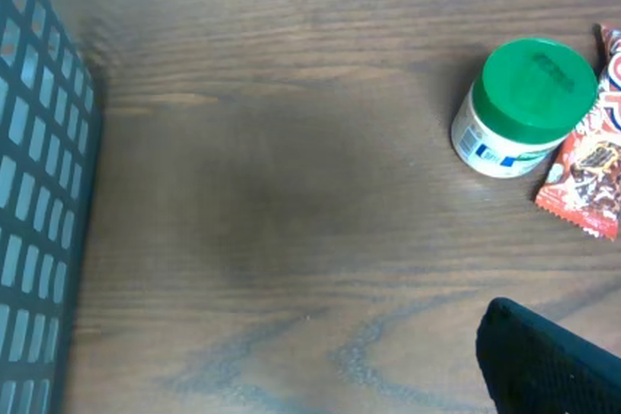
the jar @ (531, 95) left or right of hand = right
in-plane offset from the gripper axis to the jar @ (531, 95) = 0.175m right, 0.022m down
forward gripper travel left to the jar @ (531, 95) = 0.204m
